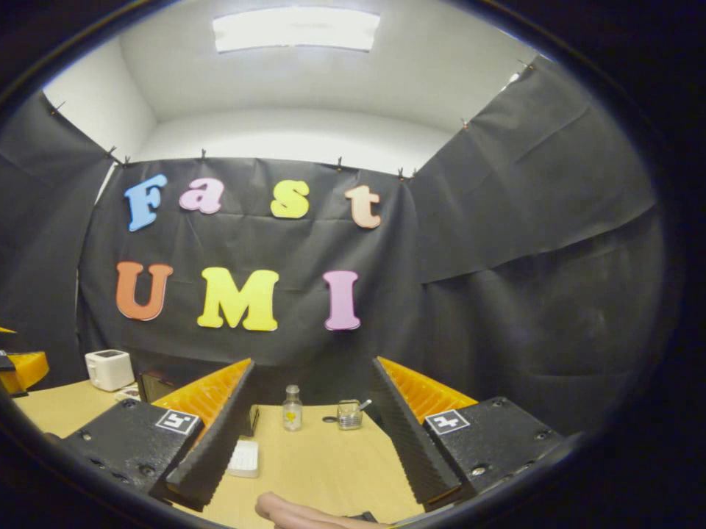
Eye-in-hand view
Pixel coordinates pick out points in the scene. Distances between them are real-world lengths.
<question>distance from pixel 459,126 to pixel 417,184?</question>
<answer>Approx. 176.0 centimetres</answer>
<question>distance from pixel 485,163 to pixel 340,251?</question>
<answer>Approx. 81.2 centimetres</answer>
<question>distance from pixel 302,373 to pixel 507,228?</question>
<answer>Approx. 103.0 centimetres</answer>
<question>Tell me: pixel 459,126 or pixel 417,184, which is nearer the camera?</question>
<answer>Pixel 417,184</answer>
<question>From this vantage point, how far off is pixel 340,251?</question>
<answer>Approx. 110.6 centimetres</answer>
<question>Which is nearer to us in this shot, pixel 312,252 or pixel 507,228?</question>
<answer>Pixel 507,228</answer>
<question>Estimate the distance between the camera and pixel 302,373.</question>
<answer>Approx. 88.5 centimetres</answer>
